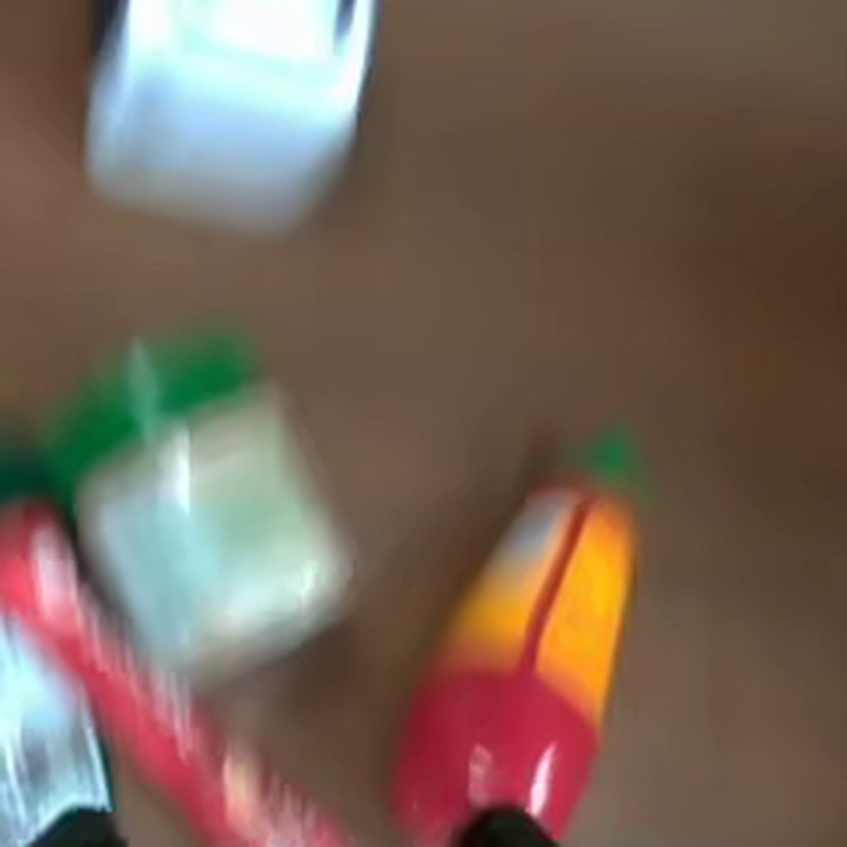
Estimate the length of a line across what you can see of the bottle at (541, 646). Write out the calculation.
True span ≈ 5.1 cm
Opposite edges: (456, 621), (610, 667)
Span in the image = √((610 - 456)² + (667 - 621)²) = 161 px
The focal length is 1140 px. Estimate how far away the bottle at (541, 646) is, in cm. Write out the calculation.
Distance = focal length × true span / span in the image = 1140 × 5.1 / 161 = 36.1 cm
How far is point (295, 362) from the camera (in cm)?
41.6
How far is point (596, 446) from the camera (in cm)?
48.2
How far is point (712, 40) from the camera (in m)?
0.58
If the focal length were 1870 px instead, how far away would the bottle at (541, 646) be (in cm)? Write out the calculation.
Distance = focal length × true span / span in the image = 1870 × 5.1 / 161 = 59.2 cm
